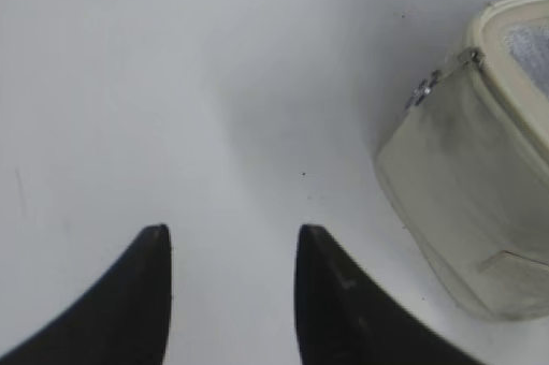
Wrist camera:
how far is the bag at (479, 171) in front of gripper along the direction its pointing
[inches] 6 inches
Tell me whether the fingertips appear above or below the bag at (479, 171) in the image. below
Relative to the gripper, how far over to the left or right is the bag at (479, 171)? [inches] 5 inches right
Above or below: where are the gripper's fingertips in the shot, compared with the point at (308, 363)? above
